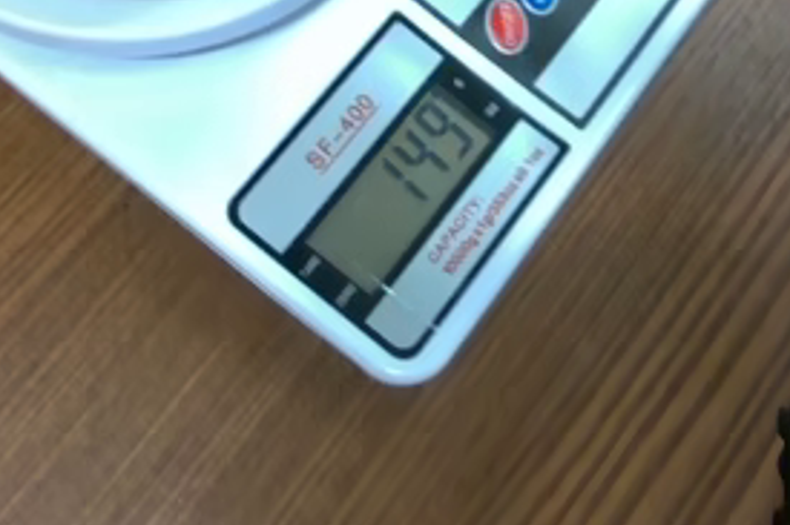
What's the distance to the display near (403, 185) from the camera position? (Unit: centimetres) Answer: The z-distance from the camera to the display near (403, 185) is 22.5 cm.
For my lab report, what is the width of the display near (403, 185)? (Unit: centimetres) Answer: The breadth of the display near (403, 185) is about 2.1 cm.
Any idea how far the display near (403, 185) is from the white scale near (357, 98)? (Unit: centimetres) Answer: The segment joining the display near (403, 185) and the white scale near (357, 98) has a length of 2.4 cm.
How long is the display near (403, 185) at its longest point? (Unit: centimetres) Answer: Measured end to end, the display near (403, 185) is approximately 5.1 cm.
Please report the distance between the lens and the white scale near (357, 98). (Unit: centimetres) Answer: In camera coordinates, the white scale near (357, 98) has a depth of 23.0 cm.
